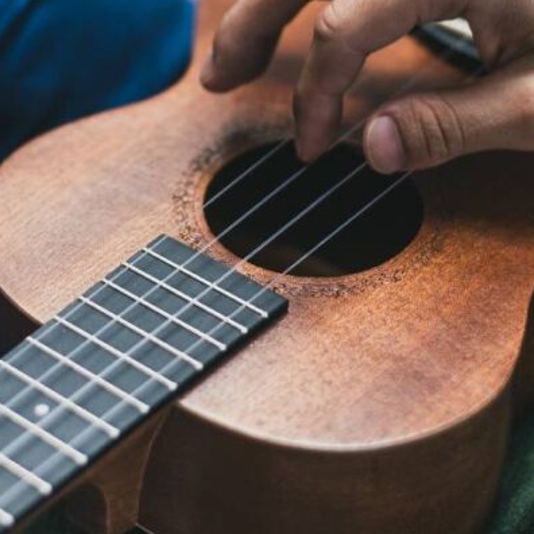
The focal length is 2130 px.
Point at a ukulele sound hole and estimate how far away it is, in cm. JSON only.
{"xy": [325, 223], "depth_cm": 59.1}
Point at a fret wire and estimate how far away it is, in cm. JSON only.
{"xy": [144, 333], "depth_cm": 51.6}
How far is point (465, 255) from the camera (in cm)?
55.6
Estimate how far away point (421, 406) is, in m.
0.508
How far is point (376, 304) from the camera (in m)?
0.535
